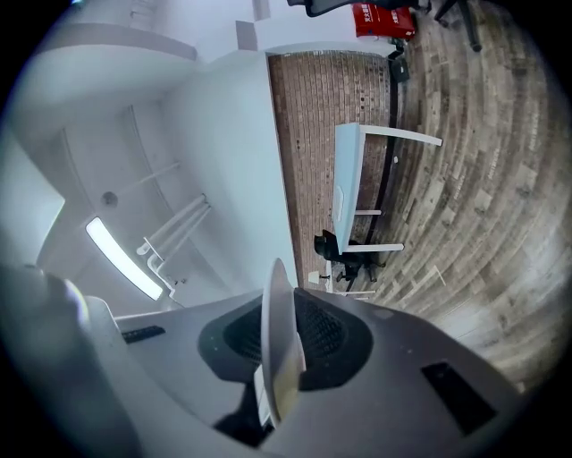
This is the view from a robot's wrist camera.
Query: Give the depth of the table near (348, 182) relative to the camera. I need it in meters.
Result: 1.025 m
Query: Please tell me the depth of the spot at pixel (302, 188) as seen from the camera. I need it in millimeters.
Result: 1902 mm
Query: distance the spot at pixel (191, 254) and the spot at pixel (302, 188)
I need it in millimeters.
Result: 2244 mm
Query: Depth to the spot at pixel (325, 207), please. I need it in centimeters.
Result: 203.7 cm
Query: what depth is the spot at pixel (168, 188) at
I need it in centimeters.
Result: 166.5 cm
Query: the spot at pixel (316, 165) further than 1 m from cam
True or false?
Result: True
